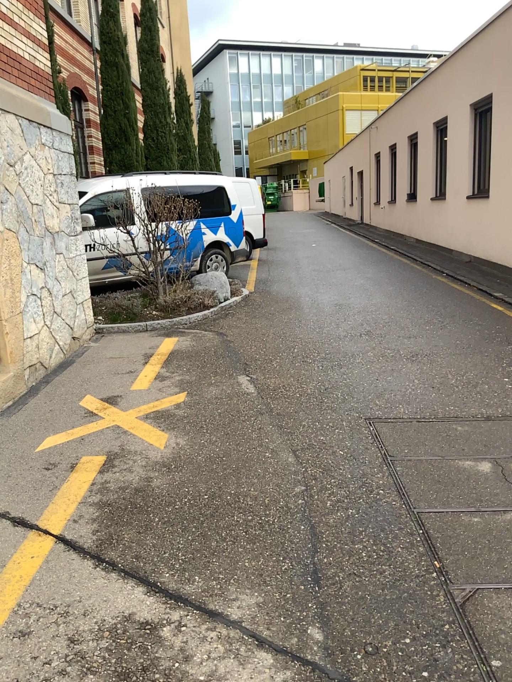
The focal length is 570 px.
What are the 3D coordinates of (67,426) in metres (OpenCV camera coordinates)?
(-1.29, 0.64, 3.88)

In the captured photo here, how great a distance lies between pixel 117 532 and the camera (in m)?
2.62

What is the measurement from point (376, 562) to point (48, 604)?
51.9 inches

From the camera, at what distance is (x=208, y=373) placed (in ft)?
16.3

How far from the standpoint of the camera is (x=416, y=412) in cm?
396

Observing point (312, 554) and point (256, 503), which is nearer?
point (312, 554)

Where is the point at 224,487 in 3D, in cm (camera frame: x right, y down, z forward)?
(-16, 82, 302)

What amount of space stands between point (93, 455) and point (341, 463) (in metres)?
1.47

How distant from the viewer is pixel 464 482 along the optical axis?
3014 mm

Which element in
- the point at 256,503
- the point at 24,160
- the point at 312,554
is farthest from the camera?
the point at 24,160

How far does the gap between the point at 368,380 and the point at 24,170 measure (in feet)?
11.2

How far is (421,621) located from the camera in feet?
6.74

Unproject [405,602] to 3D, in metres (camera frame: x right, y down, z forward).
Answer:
(0.57, 1.02, 2.15)

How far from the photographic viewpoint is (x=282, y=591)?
222cm

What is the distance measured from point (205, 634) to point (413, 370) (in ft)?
10.9

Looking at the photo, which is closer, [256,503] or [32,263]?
[256,503]

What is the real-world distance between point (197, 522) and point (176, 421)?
50.7 inches

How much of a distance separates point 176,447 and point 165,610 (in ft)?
4.72

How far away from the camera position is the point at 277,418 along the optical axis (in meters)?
3.95

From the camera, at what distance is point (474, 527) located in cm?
261

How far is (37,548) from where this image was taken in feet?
8.01

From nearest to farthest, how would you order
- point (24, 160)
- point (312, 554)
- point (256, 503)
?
point (312, 554), point (256, 503), point (24, 160)

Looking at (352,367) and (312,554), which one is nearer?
(312,554)
